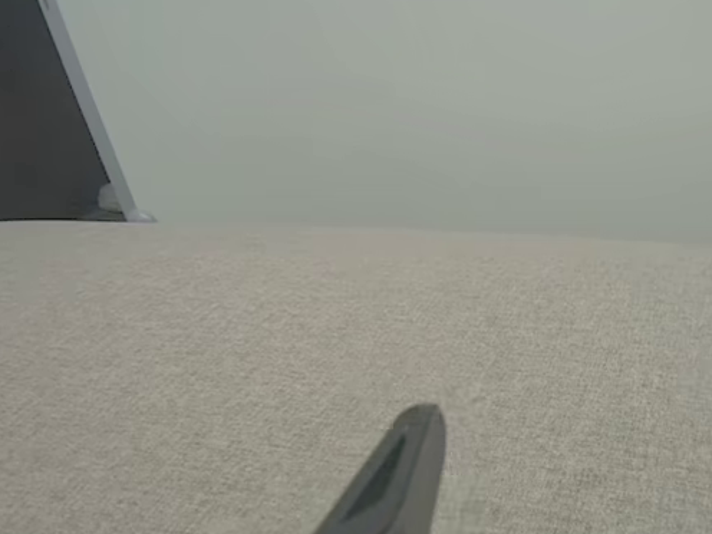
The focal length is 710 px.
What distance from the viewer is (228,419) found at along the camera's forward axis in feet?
0.905

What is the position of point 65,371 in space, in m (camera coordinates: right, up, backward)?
(-0.117, -0.046, -0.340)

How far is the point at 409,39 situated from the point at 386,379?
520mm

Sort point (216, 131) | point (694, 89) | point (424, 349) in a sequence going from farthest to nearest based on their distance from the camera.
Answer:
point (216, 131) > point (694, 89) > point (424, 349)

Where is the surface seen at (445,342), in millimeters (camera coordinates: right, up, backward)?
(35, -31, -296)

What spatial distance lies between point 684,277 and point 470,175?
446mm

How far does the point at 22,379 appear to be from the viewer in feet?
1.117

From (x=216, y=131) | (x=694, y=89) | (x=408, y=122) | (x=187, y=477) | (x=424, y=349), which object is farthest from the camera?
(x=216, y=131)

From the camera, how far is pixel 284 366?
303 millimetres

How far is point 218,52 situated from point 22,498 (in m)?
0.656

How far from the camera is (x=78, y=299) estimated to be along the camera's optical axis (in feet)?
1.368

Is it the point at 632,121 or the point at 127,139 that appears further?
the point at 127,139

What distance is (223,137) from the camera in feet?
2.940

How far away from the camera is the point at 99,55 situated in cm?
93.1

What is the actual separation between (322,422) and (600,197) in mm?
515

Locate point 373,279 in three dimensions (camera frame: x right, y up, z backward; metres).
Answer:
(0.009, -0.007, -0.376)

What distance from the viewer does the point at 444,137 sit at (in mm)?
753

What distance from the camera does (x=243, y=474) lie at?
245mm

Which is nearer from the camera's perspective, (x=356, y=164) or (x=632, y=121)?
(x=632, y=121)

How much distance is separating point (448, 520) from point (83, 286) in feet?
0.955

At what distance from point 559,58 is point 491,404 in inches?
19.39

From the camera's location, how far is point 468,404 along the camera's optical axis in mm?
252

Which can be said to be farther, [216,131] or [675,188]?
[216,131]
